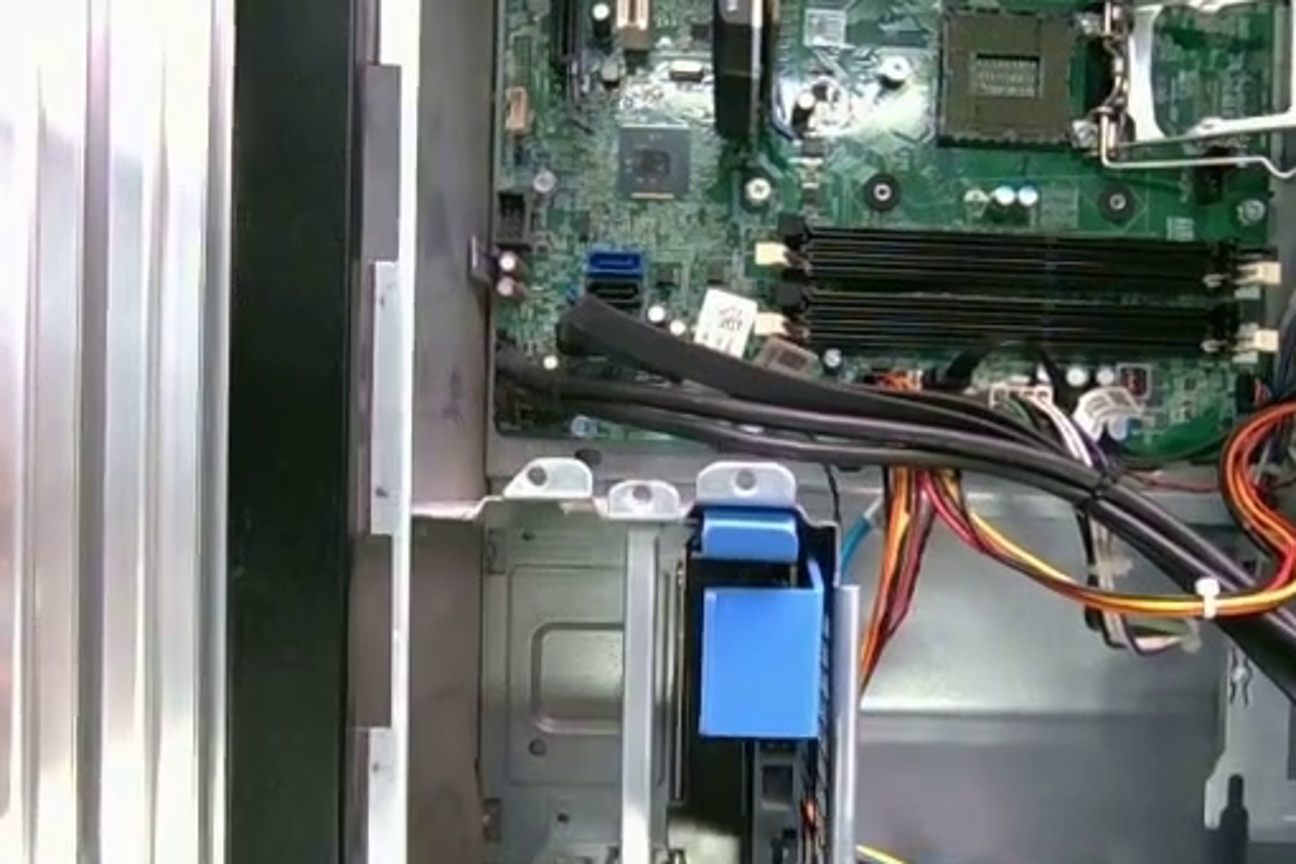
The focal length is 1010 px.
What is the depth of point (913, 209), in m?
0.314
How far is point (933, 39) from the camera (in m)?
0.314
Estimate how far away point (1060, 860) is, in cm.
33.9
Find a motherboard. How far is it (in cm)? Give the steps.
Location: (794, 130)
Endpoints: (495, 155), (1267, 179)
Apparent size = sqrt((1267 - 495)**2 + (179 - 155)**2) = 772 px
Actual size ~ 24.3 cm
Depth = focal length * actual size / apparent size = 1010 * 24.3 / 772 = 31.8 cm
